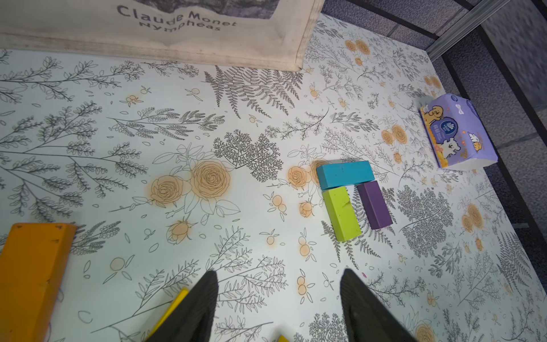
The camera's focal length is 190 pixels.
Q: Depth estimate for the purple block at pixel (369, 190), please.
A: I'd estimate 27.0 cm.
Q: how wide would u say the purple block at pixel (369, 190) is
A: Close to 3.1 cm.
